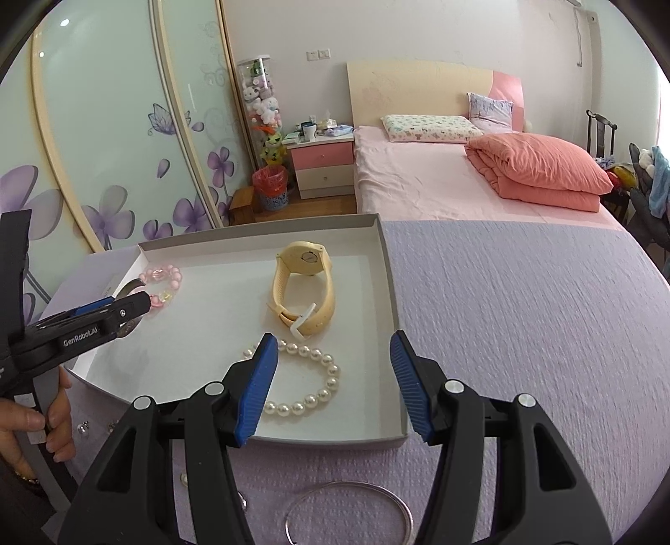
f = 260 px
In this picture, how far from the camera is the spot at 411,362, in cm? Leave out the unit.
9
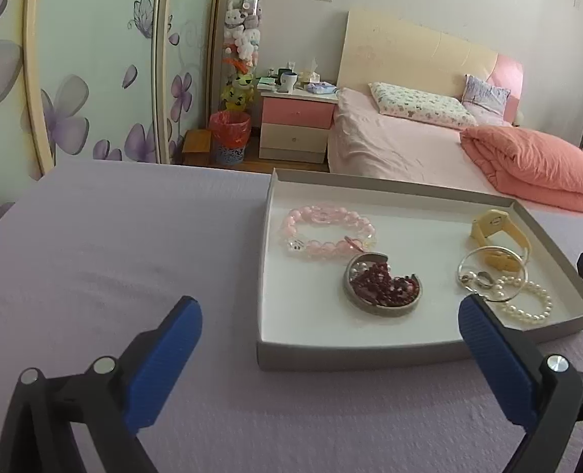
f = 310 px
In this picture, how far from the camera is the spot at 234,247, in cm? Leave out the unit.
28
